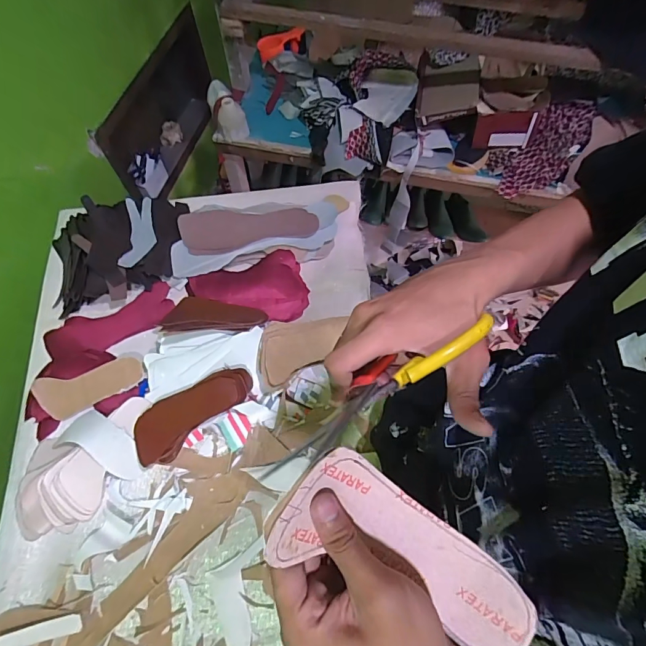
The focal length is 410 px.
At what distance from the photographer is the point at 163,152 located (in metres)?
1.422

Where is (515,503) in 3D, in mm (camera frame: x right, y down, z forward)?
(144, 136, 305)

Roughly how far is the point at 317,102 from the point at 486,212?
2.383 ft

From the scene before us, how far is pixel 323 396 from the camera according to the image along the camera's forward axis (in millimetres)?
674

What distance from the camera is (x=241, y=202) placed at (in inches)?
32.74

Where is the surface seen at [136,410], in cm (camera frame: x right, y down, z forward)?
(-29.6, 13.9, 64.5)

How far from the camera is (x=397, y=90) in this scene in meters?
1.069

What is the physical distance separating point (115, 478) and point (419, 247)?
1.397 metres

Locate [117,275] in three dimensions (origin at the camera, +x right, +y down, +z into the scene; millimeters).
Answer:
(-359, -83, 713)

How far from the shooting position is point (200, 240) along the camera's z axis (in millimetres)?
754

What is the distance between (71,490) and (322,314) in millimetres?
475

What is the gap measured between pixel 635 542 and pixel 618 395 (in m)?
0.079

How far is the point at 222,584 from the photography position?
1.852ft

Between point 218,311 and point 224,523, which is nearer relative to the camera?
point 224,523

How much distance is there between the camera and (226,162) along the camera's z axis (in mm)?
1186

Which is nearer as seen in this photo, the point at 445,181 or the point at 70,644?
the point at 70,644

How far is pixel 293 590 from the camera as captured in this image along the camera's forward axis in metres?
0.222

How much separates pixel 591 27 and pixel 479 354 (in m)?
1.078

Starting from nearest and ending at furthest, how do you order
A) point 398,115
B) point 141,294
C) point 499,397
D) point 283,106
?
point 499,397
point 141,294
point 398,115
point 283,106

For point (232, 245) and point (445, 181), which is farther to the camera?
point (445, 181)

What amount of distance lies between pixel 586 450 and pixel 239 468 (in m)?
0.484

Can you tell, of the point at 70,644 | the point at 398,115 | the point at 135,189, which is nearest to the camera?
the point at 70,644

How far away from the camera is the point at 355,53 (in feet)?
3.777
